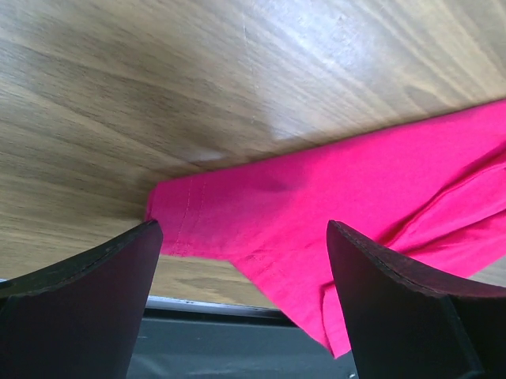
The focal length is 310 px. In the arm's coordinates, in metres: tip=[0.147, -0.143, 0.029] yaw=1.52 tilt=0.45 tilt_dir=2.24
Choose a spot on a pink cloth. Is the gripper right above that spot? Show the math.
Pink cloth: pixel (419, 185)
Spot straight below the gripper: (232, 206)
Gap right in the picture ≈ 0.130 m
Gap up in the picture ≈ -0.015 m, ignoring height (the point only appears above the landing spot because of the viewpoint)
Picture right, in the arm's axes = (cos(yaw), sin(yaw)) = (cos(1.52), sin(1.52)) = (0.051, 0.999)
Picture up, in the arm's axes = (-sin(yaw), cos(yaw)) = (-0.999, 0.051)
Move = gap right × picture right + gap up × picture up = 0.130 × (0.051, 0.999) + (-0.015) × (-0.999, 0.051) = (0.022, 0.129) m
Target = tip + move = (0.147, -0.143) + (0.022, 0.129) = (0.169, -0.014) m
Distance to move = √(0.022² + 0.129²) = 0.131 m
Lined up (within 0.02 m)? 0.131 ≥ 0.02, so no
